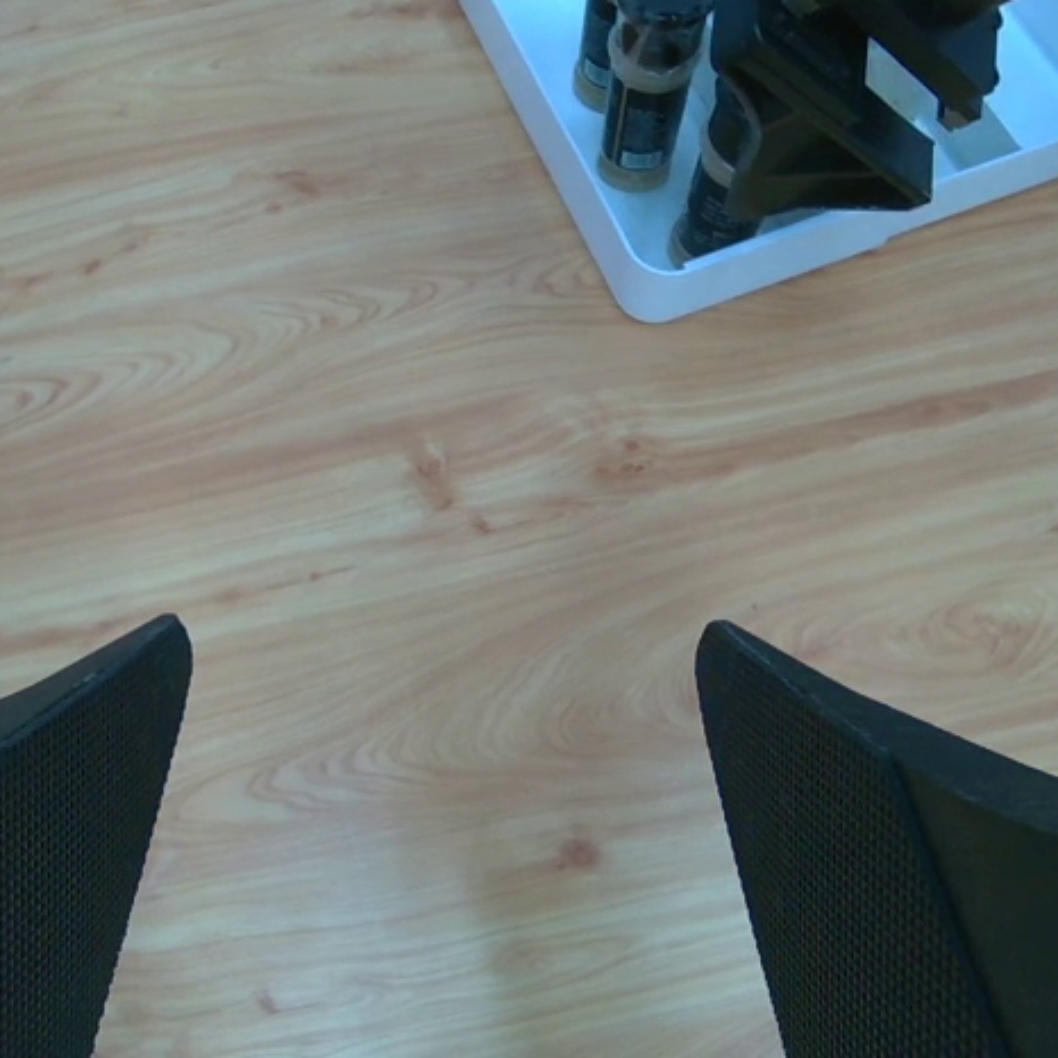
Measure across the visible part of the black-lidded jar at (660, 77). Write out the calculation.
Real size ~ 3.3 cm
Opposite edges: (612, 70), (688, 82)
Apparent size = sqrt((688 - 612)**2 + (82 - 70)**2) = 77 px
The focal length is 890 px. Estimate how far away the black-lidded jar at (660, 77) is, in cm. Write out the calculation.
Depth = focal length * real size / apparent size = 890 * 3.3 / 77 = 38.1 cm
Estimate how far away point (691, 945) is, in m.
0.334
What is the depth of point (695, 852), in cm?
34.5
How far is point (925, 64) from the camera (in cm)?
25.5
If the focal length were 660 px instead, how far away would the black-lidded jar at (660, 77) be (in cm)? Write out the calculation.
Depth = focal length * real size / apparent size = 660 * 3.3 / 77 = 28.3 cm
